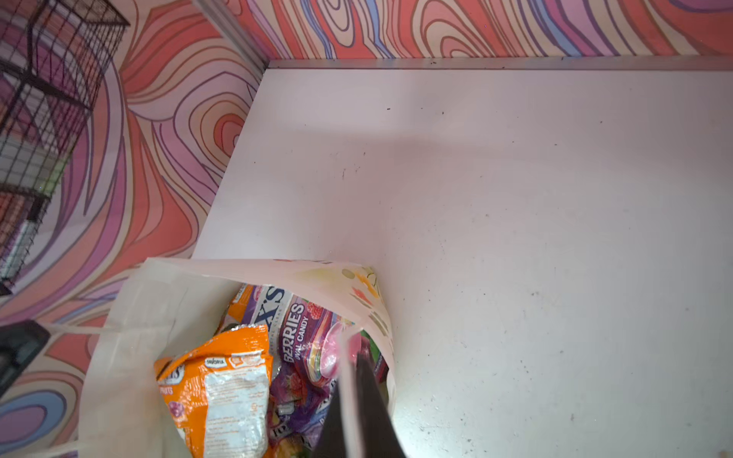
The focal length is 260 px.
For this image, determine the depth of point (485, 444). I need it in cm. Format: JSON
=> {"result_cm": 30.2}
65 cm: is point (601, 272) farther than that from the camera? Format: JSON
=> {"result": false}
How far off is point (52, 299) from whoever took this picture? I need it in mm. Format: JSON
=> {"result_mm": 454}
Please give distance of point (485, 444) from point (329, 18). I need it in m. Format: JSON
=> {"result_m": 0.667}
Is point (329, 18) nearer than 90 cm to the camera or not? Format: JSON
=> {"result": true}
